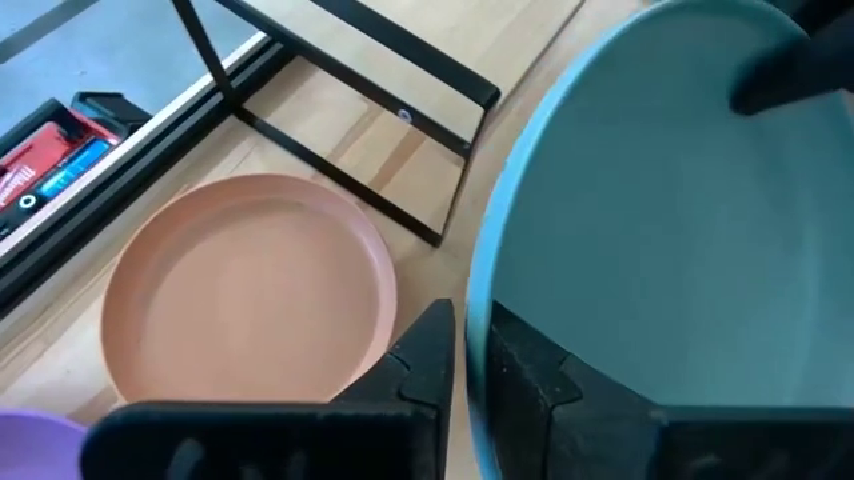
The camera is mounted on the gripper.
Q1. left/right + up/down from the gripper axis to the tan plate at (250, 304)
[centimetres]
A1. left by 13.6 centimetres / down by 8.7 centimetres

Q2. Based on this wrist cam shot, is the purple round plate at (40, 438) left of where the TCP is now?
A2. yep

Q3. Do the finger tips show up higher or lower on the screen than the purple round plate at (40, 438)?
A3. higher

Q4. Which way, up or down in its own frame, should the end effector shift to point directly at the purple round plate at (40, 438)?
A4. down

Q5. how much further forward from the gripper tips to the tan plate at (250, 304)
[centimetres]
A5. roughly 17.1 centimetres

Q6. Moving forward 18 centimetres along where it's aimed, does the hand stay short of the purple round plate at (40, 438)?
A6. nope

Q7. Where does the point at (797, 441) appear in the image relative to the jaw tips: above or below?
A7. below

